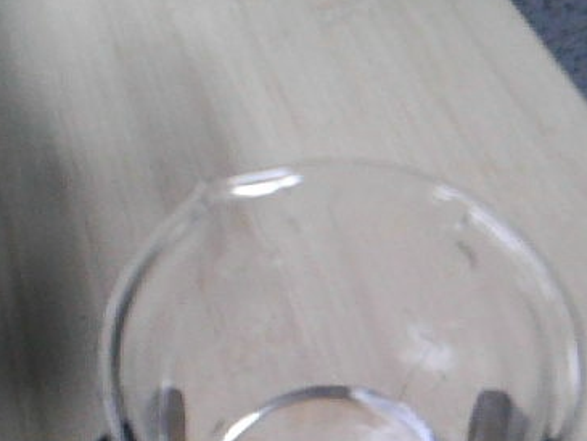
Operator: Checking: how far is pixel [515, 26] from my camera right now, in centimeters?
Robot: 23.2
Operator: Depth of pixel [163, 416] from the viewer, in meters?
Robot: 0.108
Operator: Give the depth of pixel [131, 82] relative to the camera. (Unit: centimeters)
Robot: 23.7
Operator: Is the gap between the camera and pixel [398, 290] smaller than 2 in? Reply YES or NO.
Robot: NO
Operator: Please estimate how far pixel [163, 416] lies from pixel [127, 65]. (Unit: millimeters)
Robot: 155
